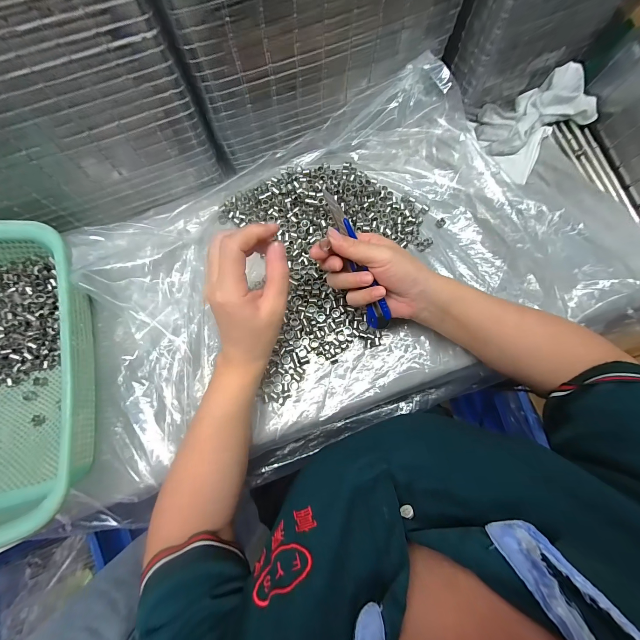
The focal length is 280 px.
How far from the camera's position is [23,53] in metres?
0.20

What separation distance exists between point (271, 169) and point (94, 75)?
0.607 ft

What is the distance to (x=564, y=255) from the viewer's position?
1.104 ft

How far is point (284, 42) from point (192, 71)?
0.09 meters

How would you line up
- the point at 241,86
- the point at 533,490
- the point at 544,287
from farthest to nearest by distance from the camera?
the point at 544,287 > the point at 241,86 > the point at 533,490

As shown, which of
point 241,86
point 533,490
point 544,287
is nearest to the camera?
point 533,490

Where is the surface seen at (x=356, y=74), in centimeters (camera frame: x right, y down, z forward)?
(4.0, -26.8, 31.0)

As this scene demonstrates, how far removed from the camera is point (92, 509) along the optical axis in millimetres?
303

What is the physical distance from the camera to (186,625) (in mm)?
198

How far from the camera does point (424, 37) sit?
0.986 ft

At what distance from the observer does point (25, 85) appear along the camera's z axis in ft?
0.70

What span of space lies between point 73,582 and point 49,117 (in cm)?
93.1

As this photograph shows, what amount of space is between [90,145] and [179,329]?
195mm

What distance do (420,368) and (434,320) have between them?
0.220 ft

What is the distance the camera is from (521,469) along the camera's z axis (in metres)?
0.20

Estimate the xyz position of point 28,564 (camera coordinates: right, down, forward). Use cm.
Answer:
(-69.3, 58.2, 67.2)

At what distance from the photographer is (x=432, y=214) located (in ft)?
1.20

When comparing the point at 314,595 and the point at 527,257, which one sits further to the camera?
the point at 527,257

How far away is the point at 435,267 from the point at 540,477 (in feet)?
0.78

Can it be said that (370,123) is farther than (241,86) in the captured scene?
Yes

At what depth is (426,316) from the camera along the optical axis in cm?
28.9

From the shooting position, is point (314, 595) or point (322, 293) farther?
point (322, 293)

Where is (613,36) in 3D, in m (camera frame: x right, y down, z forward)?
(0.393, -0.380, 0.379)
